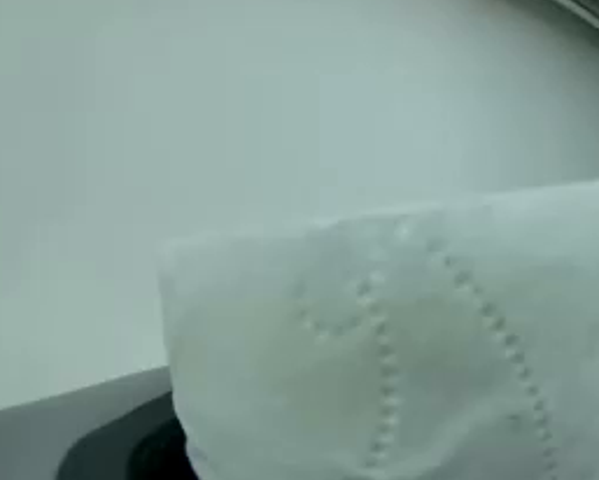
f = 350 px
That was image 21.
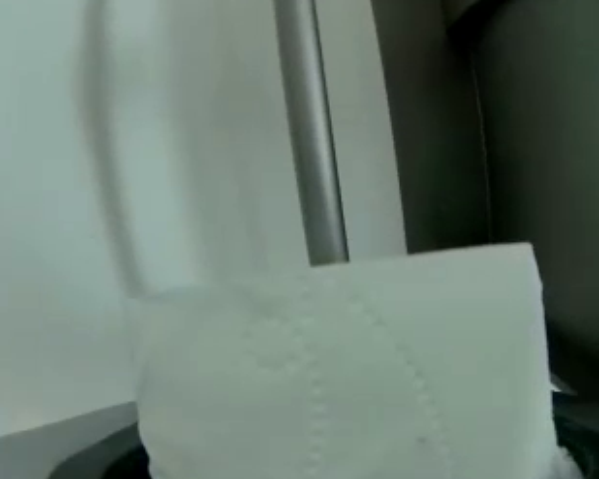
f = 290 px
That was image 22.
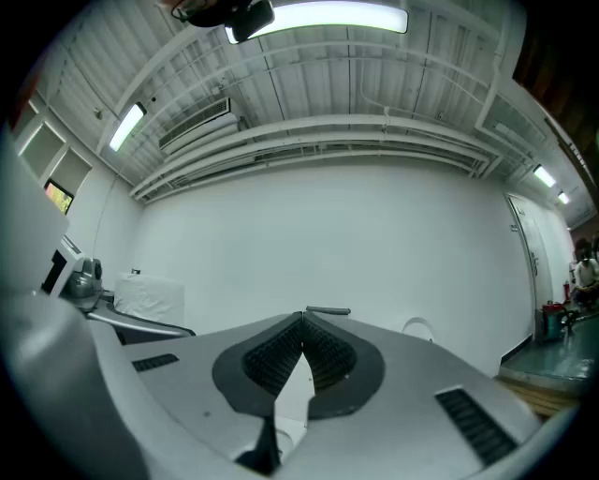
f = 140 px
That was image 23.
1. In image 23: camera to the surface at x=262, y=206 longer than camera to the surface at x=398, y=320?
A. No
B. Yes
B. Yes
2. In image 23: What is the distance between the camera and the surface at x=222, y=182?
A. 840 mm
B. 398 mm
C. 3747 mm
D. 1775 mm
D. 1775 mm
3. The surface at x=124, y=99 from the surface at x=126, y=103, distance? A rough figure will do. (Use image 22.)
2 mm.
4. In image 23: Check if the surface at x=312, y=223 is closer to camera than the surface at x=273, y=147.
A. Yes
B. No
A. Yes
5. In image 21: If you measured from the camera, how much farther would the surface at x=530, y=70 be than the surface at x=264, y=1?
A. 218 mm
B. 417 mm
A. 218 mm
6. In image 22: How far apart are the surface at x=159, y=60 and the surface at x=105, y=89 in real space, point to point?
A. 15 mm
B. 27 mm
B. 27 mm
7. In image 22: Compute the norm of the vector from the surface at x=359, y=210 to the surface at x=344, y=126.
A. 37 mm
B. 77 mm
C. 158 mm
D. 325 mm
A. 37 mm
